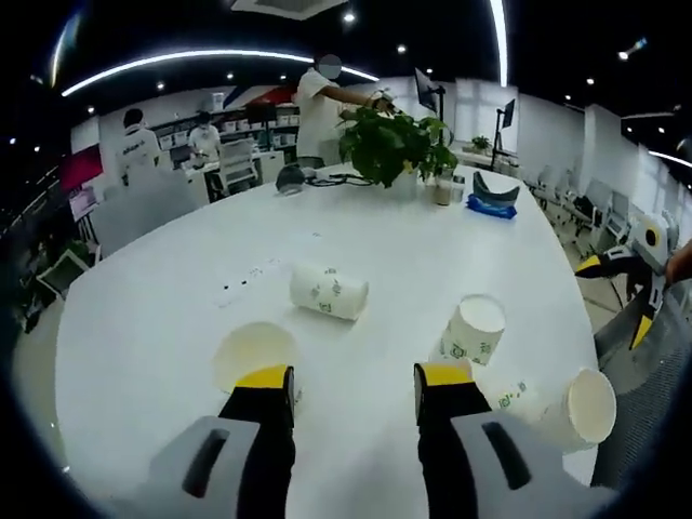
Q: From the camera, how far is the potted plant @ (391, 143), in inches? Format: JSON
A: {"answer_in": 22.2}
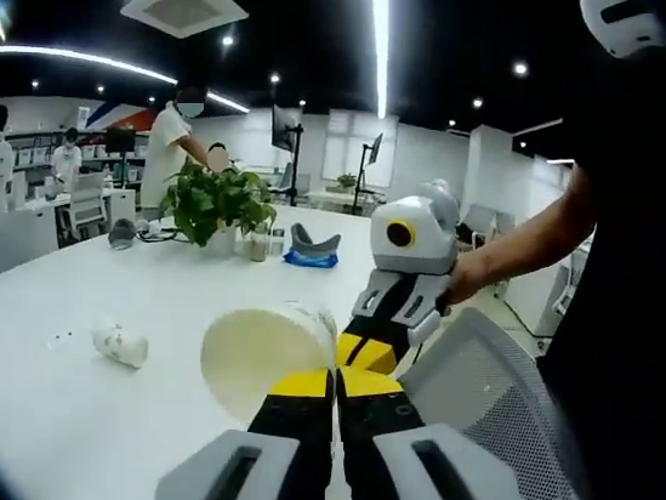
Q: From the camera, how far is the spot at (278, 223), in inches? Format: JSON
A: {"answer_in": 55.4}
